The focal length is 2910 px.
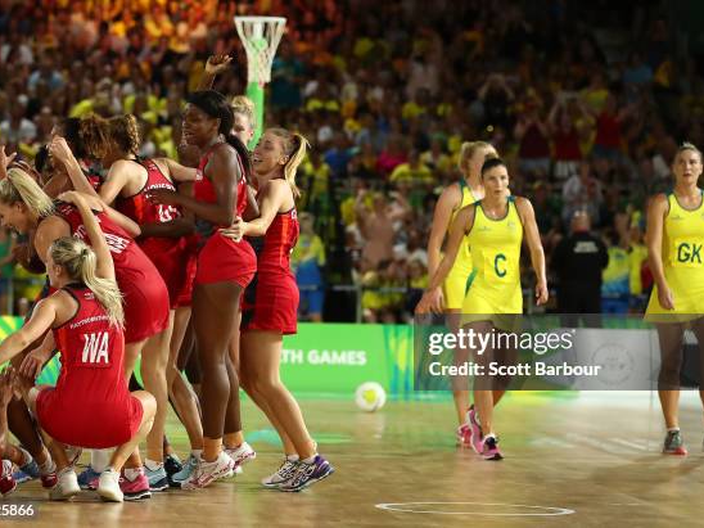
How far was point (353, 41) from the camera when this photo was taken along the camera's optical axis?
1802 inches

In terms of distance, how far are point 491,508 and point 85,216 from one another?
2.62m

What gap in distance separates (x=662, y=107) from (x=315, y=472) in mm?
28948

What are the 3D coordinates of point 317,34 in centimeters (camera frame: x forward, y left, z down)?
(4594, 54, -363)

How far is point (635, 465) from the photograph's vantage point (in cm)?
1955

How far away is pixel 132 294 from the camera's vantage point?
15504 millimetres

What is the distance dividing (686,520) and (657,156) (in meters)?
26.4

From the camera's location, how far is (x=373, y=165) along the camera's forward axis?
38782 mm

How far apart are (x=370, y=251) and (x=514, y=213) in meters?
14.1

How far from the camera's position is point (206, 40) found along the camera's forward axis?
45181 mm

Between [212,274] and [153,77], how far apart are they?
28126mm

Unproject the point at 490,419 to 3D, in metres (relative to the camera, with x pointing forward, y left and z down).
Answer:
(20.47, -0.97, 1.09)

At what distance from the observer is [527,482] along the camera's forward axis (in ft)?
57.6

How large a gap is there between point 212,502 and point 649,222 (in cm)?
733

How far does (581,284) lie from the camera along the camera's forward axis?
32477 millimetres

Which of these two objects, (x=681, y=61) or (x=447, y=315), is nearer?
(x=447, y=315)

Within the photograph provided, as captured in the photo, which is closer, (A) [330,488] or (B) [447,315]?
(A) [330,488]

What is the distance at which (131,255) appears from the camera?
15.7 m

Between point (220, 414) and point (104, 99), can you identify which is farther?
point (104, 99)

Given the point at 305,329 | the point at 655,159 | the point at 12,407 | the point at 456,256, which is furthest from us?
the point at 655,159

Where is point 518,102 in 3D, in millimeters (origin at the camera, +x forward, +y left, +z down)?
(43164, -2467, -2400)

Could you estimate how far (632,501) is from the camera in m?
16.0

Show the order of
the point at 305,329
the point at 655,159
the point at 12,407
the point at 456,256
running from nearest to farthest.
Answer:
the point at 12,407
the point at 456,256
the point at 305,329
the point at 655,159
